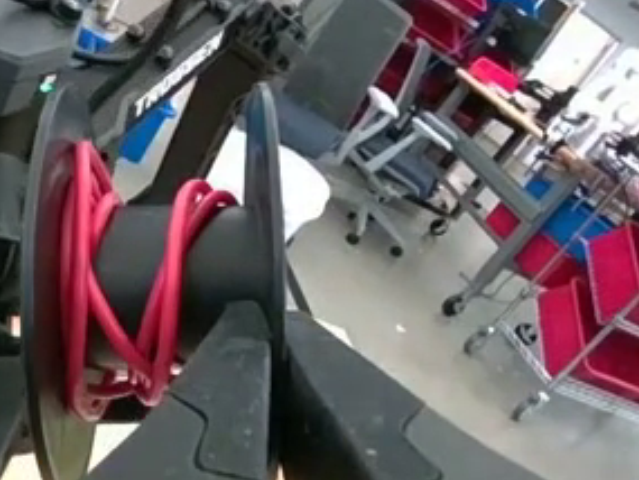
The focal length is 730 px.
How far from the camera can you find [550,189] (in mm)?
3746

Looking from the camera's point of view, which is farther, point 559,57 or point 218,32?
point 559,57

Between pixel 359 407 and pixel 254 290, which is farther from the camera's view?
pixel 254 290

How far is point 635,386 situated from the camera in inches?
132.23

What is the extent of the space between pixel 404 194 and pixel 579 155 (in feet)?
2.859

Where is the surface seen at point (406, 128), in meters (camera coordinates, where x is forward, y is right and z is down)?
(3.893, 0.439, -0.583)

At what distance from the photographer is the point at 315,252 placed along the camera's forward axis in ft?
11.452

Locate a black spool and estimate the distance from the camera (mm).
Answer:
(144, 290), 118 mm

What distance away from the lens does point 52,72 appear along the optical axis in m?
0.286

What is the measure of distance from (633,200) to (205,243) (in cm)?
355.7

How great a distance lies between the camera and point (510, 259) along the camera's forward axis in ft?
12.244

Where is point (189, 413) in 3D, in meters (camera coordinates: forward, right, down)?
(0.070, -0.013, 0.017)

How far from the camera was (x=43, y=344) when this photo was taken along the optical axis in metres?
0.106

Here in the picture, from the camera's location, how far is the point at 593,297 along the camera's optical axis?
10.956 feet

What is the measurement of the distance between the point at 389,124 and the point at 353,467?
3818mm

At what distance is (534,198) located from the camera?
12.487 feet

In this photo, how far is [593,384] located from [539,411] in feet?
0.949

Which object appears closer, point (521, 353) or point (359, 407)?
point (359, 407)
